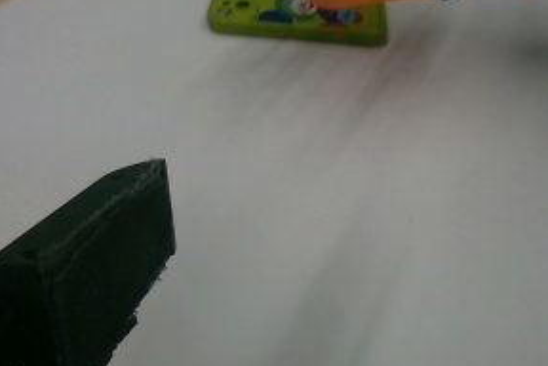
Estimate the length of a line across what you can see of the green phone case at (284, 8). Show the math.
True span ≈ 14.8 cm
Opposite edges: (212, 2), (385, 17)
Span in the image = √((385 - 212)² + (17 - 2)²) = 174 px
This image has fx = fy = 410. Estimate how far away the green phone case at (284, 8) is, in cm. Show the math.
Distance = focal length × true span / span in the image = 410 × 14.8 / 174 = 34.9 cm
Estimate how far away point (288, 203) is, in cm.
24.6
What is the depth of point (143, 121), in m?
0.27
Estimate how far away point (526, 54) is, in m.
0.37
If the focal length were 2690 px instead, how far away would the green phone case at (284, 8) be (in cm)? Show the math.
Distance = focal length × true span / span in the image = 2690 × 14.8 / 174 = 228.8 cm
